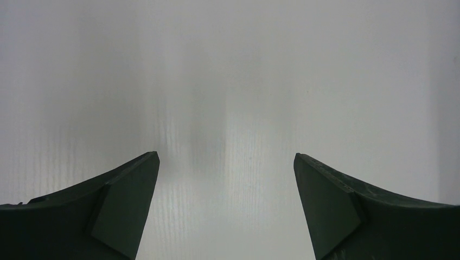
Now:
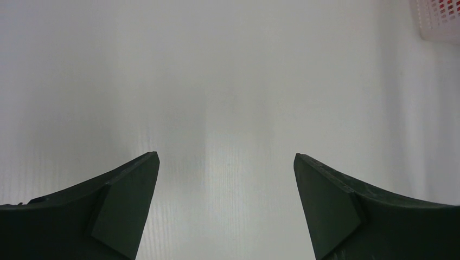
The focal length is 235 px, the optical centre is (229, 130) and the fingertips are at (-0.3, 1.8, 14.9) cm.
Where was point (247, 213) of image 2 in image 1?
[267, 209]
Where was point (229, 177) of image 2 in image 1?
[250, 171]
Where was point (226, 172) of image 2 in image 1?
[247, 166]
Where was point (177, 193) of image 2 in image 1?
[195, 186]
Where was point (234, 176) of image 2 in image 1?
[255, 171]
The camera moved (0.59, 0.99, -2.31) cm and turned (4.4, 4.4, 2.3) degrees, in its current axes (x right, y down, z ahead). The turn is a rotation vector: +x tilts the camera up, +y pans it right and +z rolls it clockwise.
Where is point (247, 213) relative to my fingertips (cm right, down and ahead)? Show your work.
Same point in image 1: (267, 209)
Lens distortion: small, but there's too little parallax to triangulate reliably
Estimated depth: about 30.0 cm
Right of the camera = (x - centre x) * depth / focal length = (247 - 229) * 30.0 / 235 = 2.3 cm
Down from the camera = (y - centre y) * depth / focal length = (213 - 130) * 30.0 / 235 = 10.6 cm
From the fingertips = (right, down, depth) - fingertips = (2.3, 10.6, 30.0) - (-0.3, 1.8, 14.9) = (2.6, 8.8, 15.1) cm
Between the fingers? no
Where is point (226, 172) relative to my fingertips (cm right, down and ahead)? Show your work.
Same point in image 1: (247, 166)
Lens distortion: small
Without the rotation = (247, 166) rotated by (-4.4, -4.4, -2.3) degrees = (231, 184)
Parallax in y = 184 - 172 = 12 px
Pixels from centre = 184 - 130 = 54 px
Depth = (focal length * move down - pixels from centre * move ahead) / parallax = (235 * 0.99 - 54 * (-2.31)) / 12 = (232.65 - (-124.74)) / 12 = 357.39 / 12 = 29.8 cm
Right of the camera = (x - centre x) * depth / focal length = (226 - 229) * 29.8 / 235 = -0.4 cm
Down from the camera = (y - centre y) * depth / focal length = (172 - 130) * 29.8 / 235 = 5.3 cm
From the fingertips = (right, down, depth) - fingertips = (-0.4, 5.3, 29.8) - (-0.3, 1.8, 14.9) = (-0.1, 3.5, 14.9) cm
Between the fingers? no
